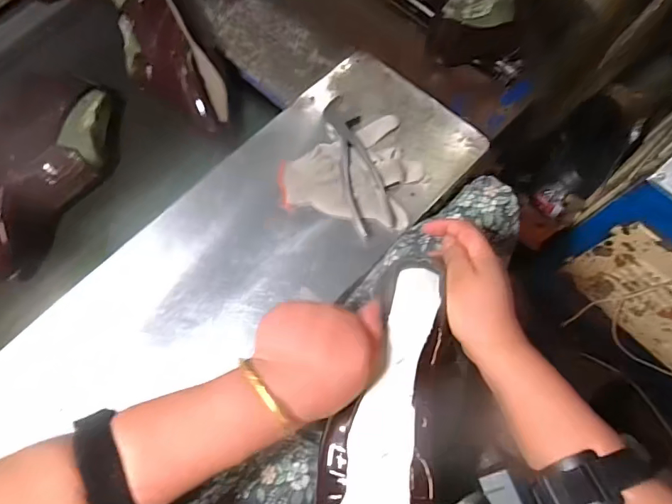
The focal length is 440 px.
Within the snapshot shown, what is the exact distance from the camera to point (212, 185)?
0.533 meters

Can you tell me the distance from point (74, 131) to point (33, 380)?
0.297 meters

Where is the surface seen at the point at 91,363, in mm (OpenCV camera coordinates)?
(-266, 121, 481)

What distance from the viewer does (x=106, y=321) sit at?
491 millimetres

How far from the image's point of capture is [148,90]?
1.941 ft

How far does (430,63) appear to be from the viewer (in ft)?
2.210

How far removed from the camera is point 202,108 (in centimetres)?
53.7

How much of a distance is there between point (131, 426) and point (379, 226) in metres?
0.323

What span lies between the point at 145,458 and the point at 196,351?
22.2 cm

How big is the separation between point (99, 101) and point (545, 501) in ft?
2.135

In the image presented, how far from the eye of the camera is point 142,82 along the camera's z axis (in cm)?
59.1

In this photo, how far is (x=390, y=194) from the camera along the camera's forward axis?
0.520m

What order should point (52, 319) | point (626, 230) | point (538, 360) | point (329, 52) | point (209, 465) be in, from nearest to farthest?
1. point (209, 465)
2. point (538, 360)
3. point (52, 319)
4. point (329, 52)
5. point (626, 230)

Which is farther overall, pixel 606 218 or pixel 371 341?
pixel 606 218

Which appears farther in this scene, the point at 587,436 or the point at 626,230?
the point at 626,230

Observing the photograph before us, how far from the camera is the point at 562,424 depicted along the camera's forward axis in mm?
312

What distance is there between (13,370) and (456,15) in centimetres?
69.7

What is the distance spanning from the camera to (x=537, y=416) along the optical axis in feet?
1.058

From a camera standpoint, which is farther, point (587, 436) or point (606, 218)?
point (606, 218)

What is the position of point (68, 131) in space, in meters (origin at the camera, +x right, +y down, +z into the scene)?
(-0.330, -0.149, 0.548)

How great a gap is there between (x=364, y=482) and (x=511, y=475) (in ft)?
0.347

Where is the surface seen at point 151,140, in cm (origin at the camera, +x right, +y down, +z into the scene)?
(-24.8, -14.9, 59.6)

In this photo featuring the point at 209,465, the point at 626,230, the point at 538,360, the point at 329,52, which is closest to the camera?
the point at 209,465
